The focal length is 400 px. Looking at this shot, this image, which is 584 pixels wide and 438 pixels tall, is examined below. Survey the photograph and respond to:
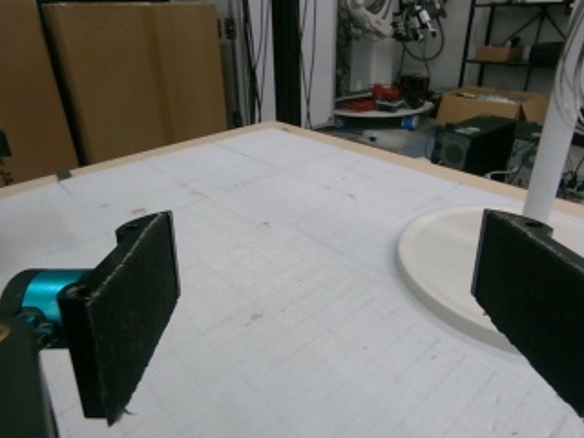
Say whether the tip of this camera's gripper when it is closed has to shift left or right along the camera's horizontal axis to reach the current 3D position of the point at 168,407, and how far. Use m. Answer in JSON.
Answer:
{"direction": "left", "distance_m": 0.080}

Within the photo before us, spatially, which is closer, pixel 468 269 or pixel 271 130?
pixel 468 269

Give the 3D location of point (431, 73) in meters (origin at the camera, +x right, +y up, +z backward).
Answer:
(1.214, 1.264, -3.463)

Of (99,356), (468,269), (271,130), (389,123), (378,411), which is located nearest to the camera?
(99,356)

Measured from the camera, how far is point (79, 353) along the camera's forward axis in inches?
2.45

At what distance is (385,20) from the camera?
285.5 cm

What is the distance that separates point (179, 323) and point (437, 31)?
335.5cm

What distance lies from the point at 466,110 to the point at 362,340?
2789mm

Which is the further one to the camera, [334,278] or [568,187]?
[568,187]

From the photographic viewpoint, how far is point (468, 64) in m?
3.242

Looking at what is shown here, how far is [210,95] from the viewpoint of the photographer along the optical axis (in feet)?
7.018

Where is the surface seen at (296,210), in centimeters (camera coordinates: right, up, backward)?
(0.5, 0.9, -45.6)

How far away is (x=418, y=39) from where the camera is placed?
296.9 centimetres

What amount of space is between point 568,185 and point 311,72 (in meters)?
1.578

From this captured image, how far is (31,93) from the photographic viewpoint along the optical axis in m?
1.684

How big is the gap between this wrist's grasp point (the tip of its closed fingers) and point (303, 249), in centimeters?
27.1

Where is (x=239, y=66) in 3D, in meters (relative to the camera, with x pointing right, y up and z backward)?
(-0.295, 0.863, -2.237)

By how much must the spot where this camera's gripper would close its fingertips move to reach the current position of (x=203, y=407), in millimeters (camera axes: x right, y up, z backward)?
(-59, -105, -119)

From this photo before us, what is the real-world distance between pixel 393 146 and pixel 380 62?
2.747 feet

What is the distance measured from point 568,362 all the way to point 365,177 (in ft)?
1.567

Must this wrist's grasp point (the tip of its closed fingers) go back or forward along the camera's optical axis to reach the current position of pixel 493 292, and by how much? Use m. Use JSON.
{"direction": "back", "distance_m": 0.019}

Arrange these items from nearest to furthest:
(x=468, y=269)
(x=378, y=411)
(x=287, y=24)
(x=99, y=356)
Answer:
(x=99, y=356)
(x=378, y=411)
(x=468, y=269)
(x=287, y=24)

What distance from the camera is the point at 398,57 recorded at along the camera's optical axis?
11.214 feet

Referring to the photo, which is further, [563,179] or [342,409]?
[563,179]

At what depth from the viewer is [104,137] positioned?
184.5 cm

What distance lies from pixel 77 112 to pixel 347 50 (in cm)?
217.0

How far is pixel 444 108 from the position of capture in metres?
2.827
